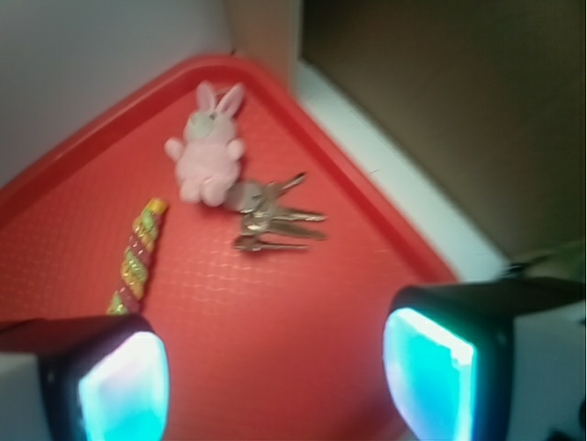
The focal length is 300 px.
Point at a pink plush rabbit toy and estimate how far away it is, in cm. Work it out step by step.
Position in the image: (211, 152)
Edge pixels: (167, 141), (244, 146)
Apparent size = √((244 - 167)² + (146 - 141)²) = 77 px
Real size ≈ 5.2 cm
Distance = focal length · real size / apparent size = 300 · 5.2 / 77 = 20.3 cm
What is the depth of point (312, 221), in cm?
22.0
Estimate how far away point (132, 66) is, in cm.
22.0
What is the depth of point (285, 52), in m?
0.196
